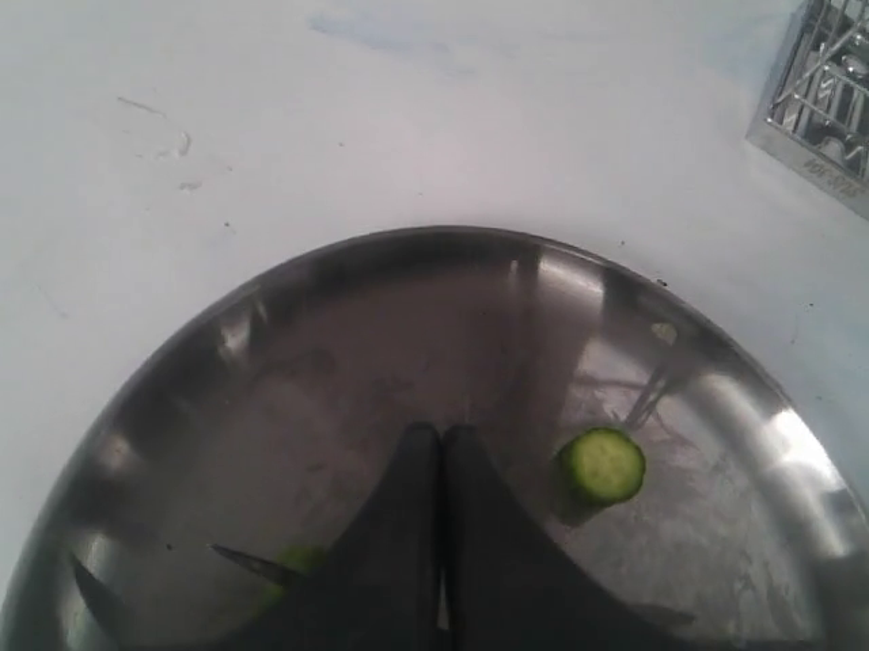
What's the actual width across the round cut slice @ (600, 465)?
approx. 2.8 cm
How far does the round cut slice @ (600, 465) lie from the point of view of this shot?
approx. 21.5 cm
